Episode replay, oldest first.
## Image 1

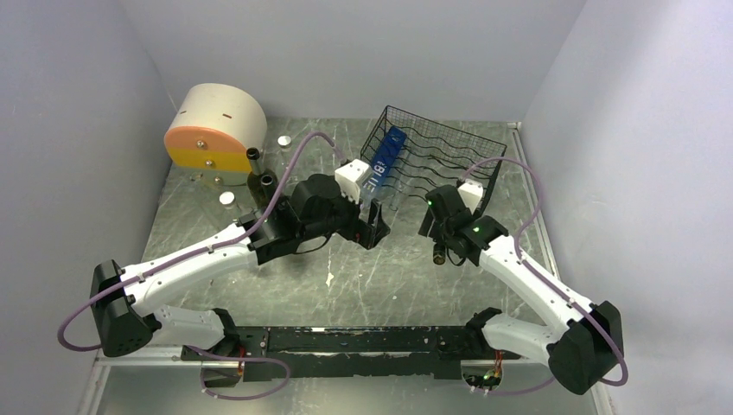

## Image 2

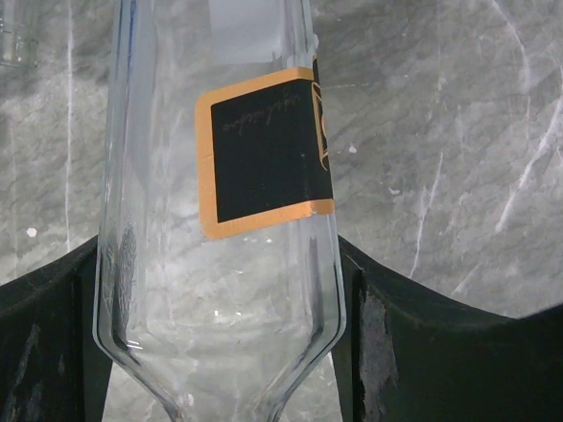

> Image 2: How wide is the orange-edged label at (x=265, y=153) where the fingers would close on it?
Roughly 3.4 cm.
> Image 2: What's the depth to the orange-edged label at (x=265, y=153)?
10.8 cm, roughly.
